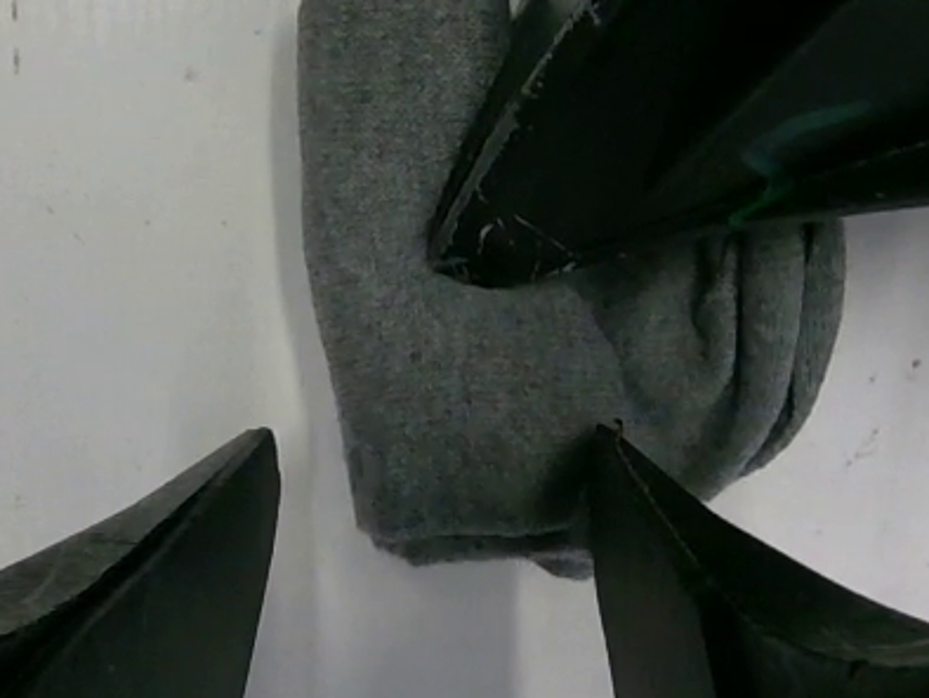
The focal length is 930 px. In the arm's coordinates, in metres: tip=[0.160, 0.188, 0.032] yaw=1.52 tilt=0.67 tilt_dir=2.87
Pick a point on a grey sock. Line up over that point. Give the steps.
Grey sock: pixel (472, 392)
Spot straight below the gripper: (429, 454)
Offset right in the picture ≈ 0.007 m
Offset up in the picture ≈ 0.010 m
Picture right, in the arm's axes = (cos(yaw), sin(yaw)) = (cos(1.52), sin(1.52)) = (0.051, 0.999)
Picture up, in the arm's axes = (-sin(yaw), cos(yaw)) = (-0.999, 0.051)
Move = offset right × picture right + offset up × picture up = 0.007 × (0.051, 0.999) + 0.010 × (-0.999, 0.051) = (-0.010, 0.008) m
Goal = tip + move = (0.160, 0.188) + (-0.010, 0.008) = (0.150, 0.196) m
Distance to move = √((-0.010)² + 0.008²) = 0.013 m
Lined up to begin with (within 0.02 m)? 0.013 < 0.02, so yes
